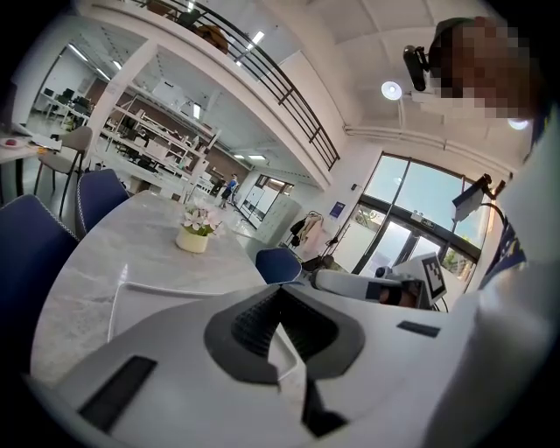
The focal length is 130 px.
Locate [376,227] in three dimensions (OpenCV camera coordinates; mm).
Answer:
(2524, 161, 2966)

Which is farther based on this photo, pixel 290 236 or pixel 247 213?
pixel 247 213

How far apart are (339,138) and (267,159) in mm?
2628

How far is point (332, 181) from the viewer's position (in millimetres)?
3988

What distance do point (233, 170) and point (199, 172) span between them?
4.694 ft

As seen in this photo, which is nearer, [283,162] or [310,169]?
[310,169]

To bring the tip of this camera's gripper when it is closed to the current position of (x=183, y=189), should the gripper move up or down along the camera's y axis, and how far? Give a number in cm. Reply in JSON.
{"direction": "up", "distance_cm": 68.7}

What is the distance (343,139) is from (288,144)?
2.672 m

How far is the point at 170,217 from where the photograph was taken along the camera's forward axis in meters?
0.573

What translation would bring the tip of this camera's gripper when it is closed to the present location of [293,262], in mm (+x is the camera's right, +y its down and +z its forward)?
(93, 230, 773)

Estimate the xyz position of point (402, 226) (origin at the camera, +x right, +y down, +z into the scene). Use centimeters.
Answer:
(303.6, 11.1, 257.1)

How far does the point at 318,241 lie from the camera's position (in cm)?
339.1

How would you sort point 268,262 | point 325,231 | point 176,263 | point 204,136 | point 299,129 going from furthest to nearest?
point 325,231
point 299,129
point 204,136
point 268,262
point 176,263

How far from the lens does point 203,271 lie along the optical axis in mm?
417

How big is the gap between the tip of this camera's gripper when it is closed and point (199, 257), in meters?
0.493

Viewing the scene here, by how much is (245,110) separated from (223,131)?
2622 millimetres

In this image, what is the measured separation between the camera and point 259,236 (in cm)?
458.9

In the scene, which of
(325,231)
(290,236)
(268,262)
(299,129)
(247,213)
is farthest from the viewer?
(247,213)

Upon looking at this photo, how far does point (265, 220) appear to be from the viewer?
471.3 cm

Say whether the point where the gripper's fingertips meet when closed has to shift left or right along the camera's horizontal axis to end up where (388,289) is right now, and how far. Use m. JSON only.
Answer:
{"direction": "right", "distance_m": 0.114}

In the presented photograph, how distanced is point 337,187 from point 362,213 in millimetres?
1088

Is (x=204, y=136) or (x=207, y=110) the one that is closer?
(x=204, y=136)

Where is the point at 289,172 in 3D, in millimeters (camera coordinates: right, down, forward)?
(419, -1983, 5163)

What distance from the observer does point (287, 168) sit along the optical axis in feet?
15.722

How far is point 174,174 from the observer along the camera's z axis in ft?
15.372

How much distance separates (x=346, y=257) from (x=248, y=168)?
5.398 m

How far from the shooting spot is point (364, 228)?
3.156 metres
